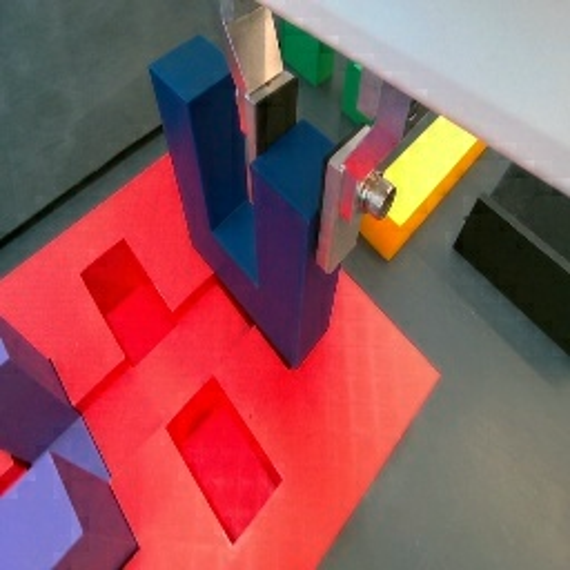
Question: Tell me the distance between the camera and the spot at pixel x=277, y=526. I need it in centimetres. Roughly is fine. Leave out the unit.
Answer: 17

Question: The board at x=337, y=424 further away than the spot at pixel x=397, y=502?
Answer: no

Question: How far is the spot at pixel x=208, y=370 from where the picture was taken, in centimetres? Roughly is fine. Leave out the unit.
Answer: 22

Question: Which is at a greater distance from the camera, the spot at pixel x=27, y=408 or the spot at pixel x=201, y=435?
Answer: spot at pixel x=201, y=435

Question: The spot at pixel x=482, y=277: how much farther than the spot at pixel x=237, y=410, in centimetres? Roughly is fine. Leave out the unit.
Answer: 10

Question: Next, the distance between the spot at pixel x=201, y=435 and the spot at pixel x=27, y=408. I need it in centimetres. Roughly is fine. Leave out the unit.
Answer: 10

